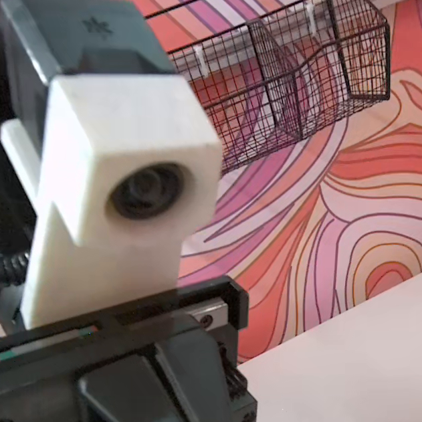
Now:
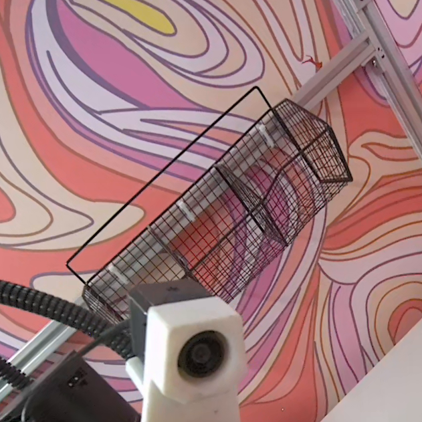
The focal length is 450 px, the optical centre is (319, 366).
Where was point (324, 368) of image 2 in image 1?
[292, 298]
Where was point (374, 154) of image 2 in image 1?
[409, 95]
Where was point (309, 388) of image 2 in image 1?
[271, 312]
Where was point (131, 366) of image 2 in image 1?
moved
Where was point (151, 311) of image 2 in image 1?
moved
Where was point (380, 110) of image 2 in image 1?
out of view
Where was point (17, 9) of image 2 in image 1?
out of view
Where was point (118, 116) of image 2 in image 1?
out of view
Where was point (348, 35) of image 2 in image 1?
out of view
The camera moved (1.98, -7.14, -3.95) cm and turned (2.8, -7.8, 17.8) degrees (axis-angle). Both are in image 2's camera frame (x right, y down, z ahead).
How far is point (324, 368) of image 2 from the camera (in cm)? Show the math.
Same point in image 1: (292, 298)
Lens distortion: small, but non-square pixels can throw off triangulation
Depth ≈ 79.7 cm
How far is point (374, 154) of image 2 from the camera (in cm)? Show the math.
Same point in image 1: (409, 95)
Lens distortion: small, but non-square pixels can throw off triangulation
Depth ≈ 74.0 cm
